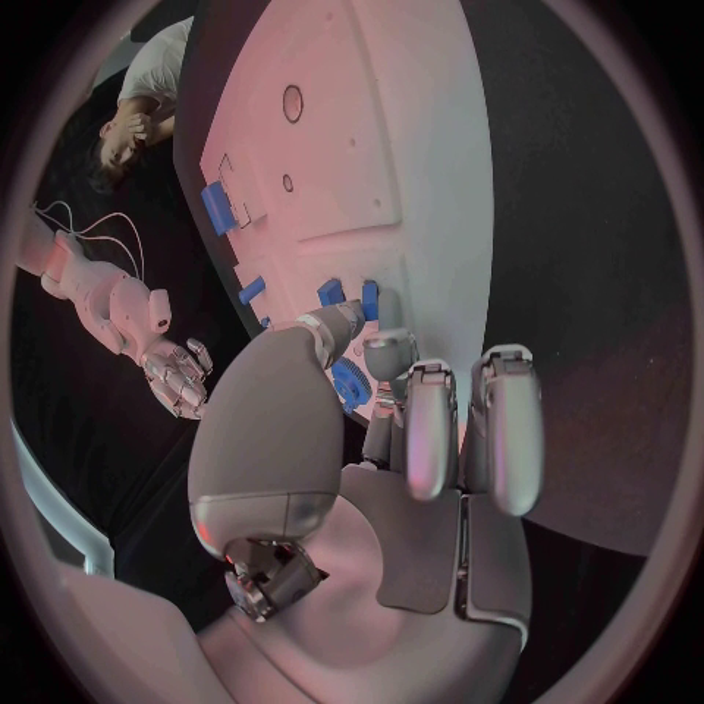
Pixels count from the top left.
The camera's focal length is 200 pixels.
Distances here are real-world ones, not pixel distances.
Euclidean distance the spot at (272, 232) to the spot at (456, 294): 7.5 inches.
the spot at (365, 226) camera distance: 4.5 inches.
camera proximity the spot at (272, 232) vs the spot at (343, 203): The spot at (343, 203).
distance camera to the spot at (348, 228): 4.8 inches.
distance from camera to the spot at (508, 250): 2.9 inches.
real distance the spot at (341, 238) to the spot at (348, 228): 0.7 inches.
